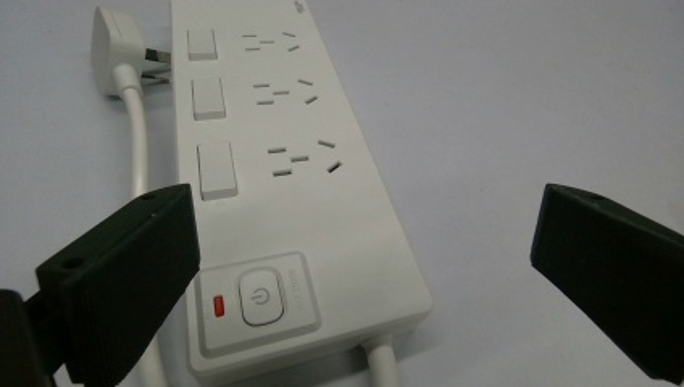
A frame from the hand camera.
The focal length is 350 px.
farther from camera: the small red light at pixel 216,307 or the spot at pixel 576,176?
the spot at pixel 576,176
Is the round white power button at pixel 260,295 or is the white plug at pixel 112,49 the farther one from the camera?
the white plug
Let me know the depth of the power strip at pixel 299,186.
147 mm
